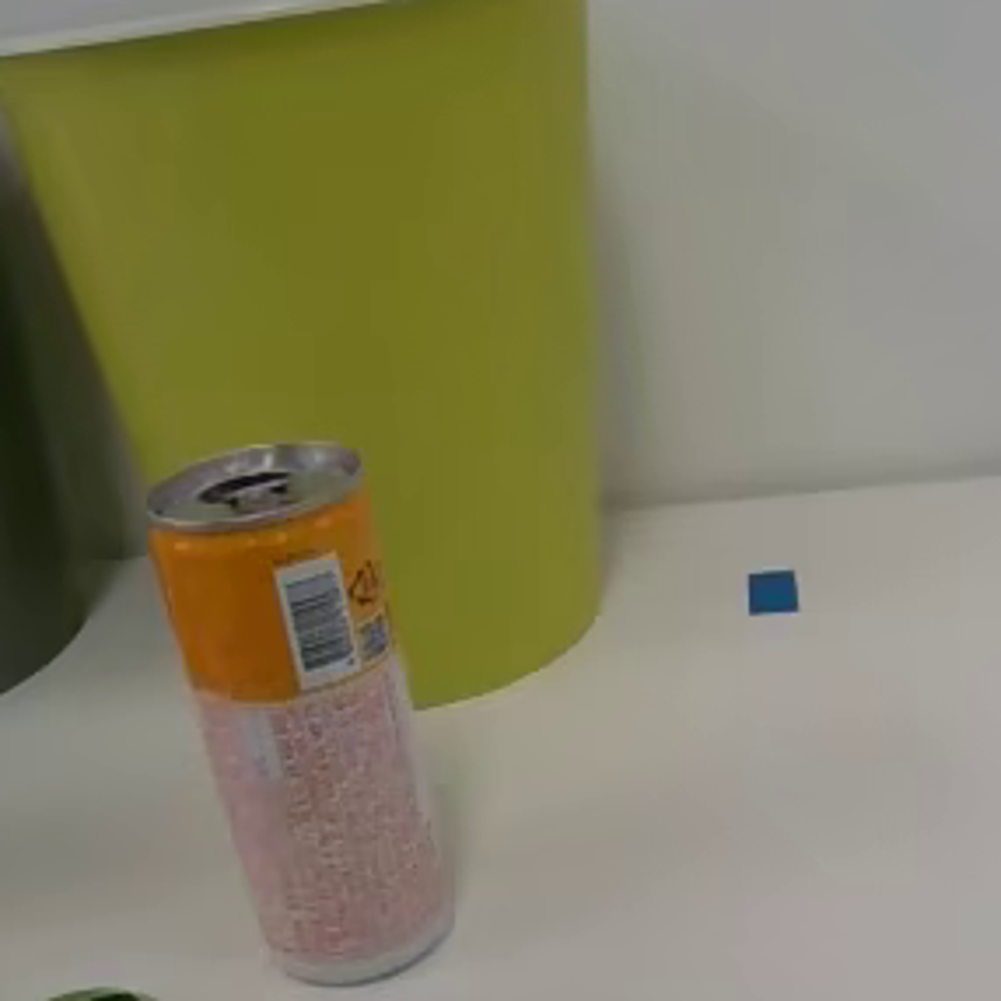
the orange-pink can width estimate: 4.8 cm
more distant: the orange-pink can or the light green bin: the light green bin
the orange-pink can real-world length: 14.0 cm
